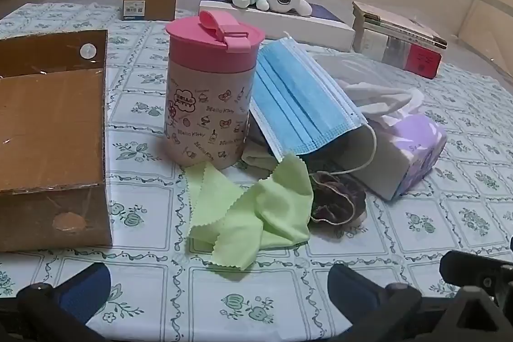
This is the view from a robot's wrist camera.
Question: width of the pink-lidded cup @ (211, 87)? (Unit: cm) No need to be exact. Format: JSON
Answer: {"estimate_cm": 8}

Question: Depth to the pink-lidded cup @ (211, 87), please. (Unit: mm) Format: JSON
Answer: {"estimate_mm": 287}

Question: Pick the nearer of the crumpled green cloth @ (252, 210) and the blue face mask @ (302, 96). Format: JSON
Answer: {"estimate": "crumpled green cloth"}

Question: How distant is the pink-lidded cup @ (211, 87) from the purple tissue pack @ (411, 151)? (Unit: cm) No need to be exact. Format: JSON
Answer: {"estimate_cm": 21}

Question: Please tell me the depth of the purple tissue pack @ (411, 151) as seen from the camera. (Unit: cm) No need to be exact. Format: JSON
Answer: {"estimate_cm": 30}

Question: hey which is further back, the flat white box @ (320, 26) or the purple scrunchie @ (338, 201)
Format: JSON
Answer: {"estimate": "flat white box"}

